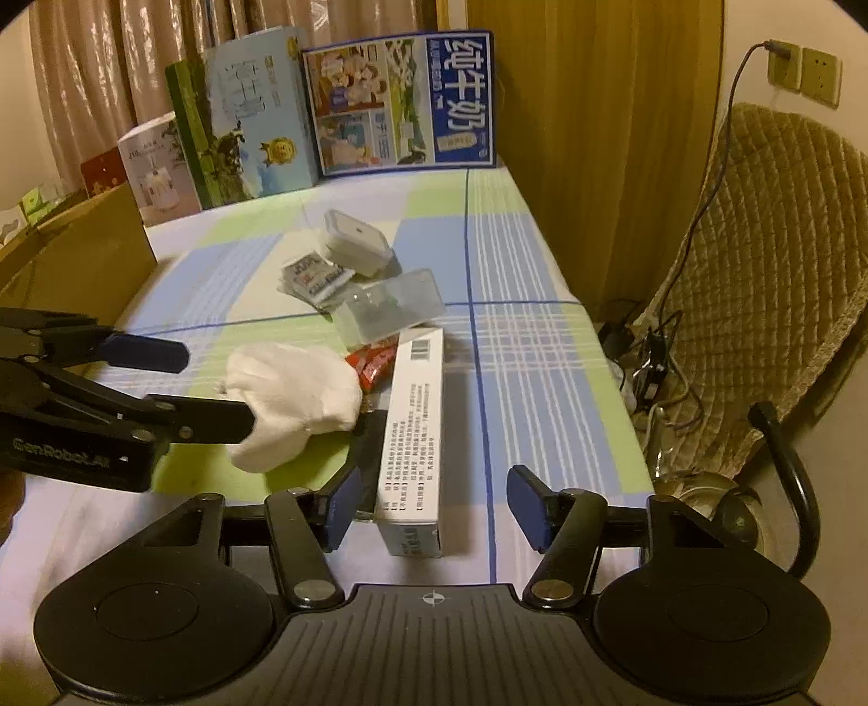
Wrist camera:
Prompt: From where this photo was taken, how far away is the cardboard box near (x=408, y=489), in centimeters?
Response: 16.8 centimeters

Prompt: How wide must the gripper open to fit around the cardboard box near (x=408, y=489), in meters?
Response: 0.026 meters

